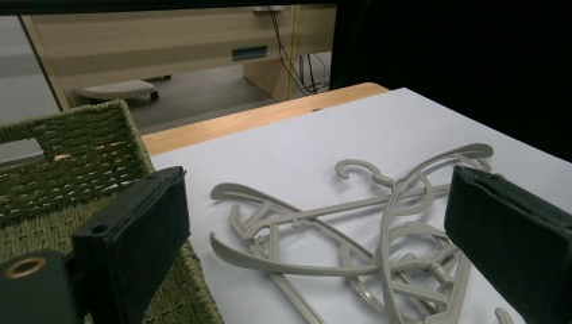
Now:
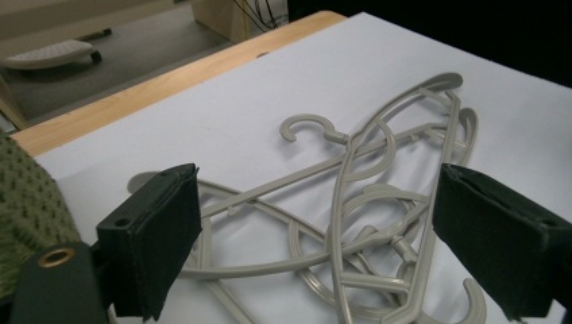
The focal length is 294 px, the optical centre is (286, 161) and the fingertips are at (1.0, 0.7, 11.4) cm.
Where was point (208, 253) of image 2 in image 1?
[277, 252]
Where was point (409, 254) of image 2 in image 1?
[447, 277]
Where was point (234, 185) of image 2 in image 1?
[295, 204]
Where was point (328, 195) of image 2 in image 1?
[374, 225]
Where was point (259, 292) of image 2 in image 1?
[316, 292]
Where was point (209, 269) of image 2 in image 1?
[278, 264]
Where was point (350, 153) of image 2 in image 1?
[394, 194]
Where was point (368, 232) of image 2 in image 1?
[410, 258]
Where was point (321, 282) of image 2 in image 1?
[370, 292]
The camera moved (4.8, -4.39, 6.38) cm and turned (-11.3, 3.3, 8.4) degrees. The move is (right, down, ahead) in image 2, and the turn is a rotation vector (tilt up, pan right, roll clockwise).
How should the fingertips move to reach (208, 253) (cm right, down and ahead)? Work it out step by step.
In image 1: (277, 252)
Lens distortion: small
With the camera's turn undone = (277, 252) rotated by (11.3, -3.3, -8.4) degrees = (269, 193)
Disparity in x = 269 - 208 = 61 px
Pixels from centre = 269 - 286 = -17 px
Depth = (focal length × move right - pixels from centre × move ahead) / disparity = (294 × 4.8 - (-17) × 6.38) / 61 = (1411.2 - (-108.46)) / 61 = 1519.66 / 61 = 24.9 cm
Right of the camera = (x - centre x) × depth / focal length = (208 - 286) × 24.9 / 294 = -6.6 cm
Down from the camera = (y - centre y) × depth / focal length = (253 - 161) × 24.9 / 294 = 7.8 cm
Offset = (right, down, depth) - fingertips = (-6.6, 7.8, 24.9) - (1.0, 0.7, 11.4) = (-7.6, 7.1, 13.5) cm
Between the fingers? no
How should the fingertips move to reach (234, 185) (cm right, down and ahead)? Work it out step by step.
In image 1: (295, 204)
Lens distortion: small
With the camera's turn undone = (295, 204) rotated by (11.3, -3.3, -8.4) degrees = (280, 145)
Disparity in x = 280 - 234 = 46 px
Pixels from centre = 280 - 286 = -6 px
Depth = (focal length × move right - pixels from centre × move ahead) / disparity = (294 × 4.8 - (-6) × 6.38) / 46 = (1411.2 - (-38.28)) / 46 = 1449.48 / 46 = 31.5 cm
Right of the camera = (x - centre x) × depth / focal length = (234 - 286) × 31.5 / 294 = -5.6 cm
Down from the camera = (y - centre y) × depth / focal length = (185 - 161) × 31.5 / 294 = 2.6 cm
Offset = (right, down, depth) - fingertips = (-5.6, 2.6, 31.5) - (1.0, 0.7, 11.4) = (-6.6, 1.9, 20.1) cm
Between the fingers? no
